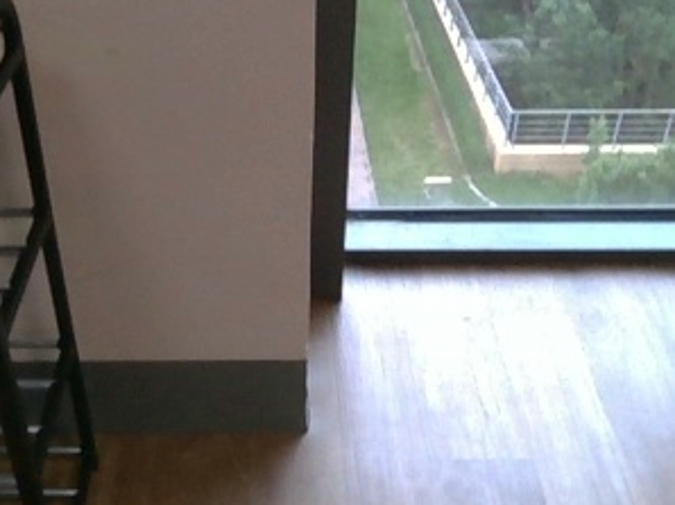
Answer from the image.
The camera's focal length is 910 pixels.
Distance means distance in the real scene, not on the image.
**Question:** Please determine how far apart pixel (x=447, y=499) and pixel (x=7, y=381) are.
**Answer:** 52.9 cm

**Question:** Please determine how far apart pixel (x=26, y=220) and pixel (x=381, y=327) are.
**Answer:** 59.5 cm

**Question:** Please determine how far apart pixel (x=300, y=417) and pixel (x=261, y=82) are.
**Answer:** 38.7 cm

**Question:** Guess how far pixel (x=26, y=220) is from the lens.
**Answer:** 73.5 cm

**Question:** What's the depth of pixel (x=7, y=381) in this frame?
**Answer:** 64.4 cm

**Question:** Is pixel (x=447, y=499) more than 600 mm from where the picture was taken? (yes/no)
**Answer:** yes

